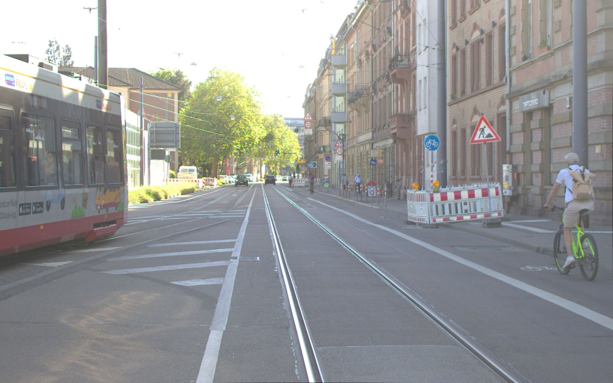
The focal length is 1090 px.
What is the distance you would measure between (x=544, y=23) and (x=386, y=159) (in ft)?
142

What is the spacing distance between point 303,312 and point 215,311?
961 millimetres

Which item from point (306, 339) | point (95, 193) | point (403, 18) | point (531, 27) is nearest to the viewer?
point (306, 339)

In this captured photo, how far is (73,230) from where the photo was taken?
64.1 feet

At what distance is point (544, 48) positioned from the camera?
111 ft

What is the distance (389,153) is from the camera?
75.4 m

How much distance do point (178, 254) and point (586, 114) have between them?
11.4 meters

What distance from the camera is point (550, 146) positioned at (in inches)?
1305

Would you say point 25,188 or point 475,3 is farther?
point 475,3

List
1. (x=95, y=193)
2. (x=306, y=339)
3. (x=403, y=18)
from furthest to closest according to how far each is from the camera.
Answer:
(x=403, y=18) → (x=95, y=193) → (x=306, y=339)

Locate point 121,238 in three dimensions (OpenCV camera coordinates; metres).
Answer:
(-4.15, 1.14, 24.79)

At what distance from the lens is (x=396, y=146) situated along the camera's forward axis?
7535 cm

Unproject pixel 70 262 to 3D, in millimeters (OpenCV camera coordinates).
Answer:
(-3848, 1224, 17953)

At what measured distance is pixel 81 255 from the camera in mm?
19310

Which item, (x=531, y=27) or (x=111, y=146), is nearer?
(x=111, y=146)

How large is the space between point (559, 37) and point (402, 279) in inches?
763

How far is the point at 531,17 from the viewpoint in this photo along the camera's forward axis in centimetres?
3536

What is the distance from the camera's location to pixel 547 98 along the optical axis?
32.9m

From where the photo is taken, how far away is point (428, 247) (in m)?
22.7

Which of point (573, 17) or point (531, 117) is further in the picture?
point (531, 117)

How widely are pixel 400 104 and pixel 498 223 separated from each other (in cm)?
4413

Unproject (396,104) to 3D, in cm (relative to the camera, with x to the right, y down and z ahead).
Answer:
(621, -556, 7380)

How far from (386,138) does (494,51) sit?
38.2 m
